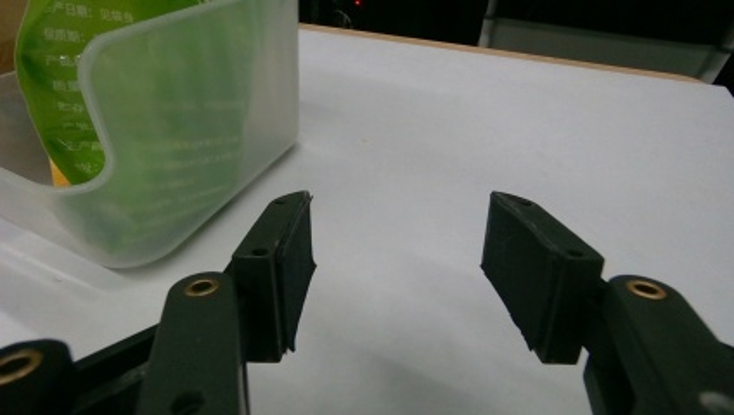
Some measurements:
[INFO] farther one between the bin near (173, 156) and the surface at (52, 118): the bin near (173, 156)
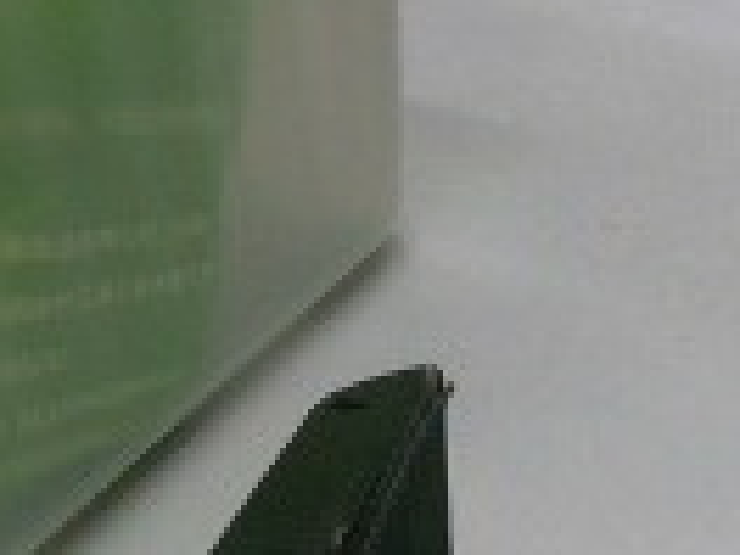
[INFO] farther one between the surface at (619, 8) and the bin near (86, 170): the surface at (619, 8)
